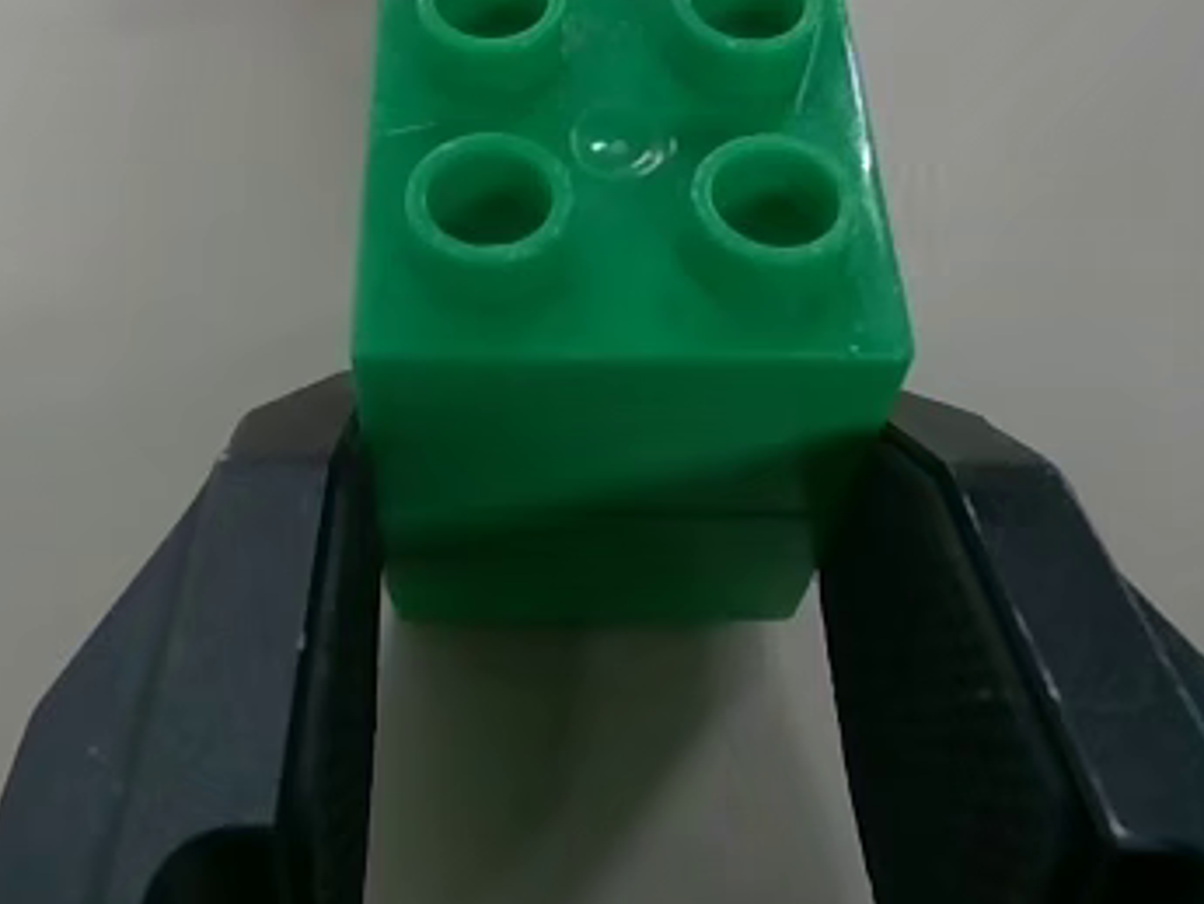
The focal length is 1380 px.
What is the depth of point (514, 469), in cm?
9.0
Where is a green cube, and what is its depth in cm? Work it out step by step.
Position in the image: (629, 298)
Edge pixels: (358, 282), (902, 289)
Apparent size = √((902 - 358)² + (289 - 282)²) = 544 px
Actual size ≈ 3.2 cm
Depth = focal length · actual size / apparent size = 1380 · 3.2 / 544 = 8.1 cm
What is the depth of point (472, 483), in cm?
9.2
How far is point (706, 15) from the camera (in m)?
0.09
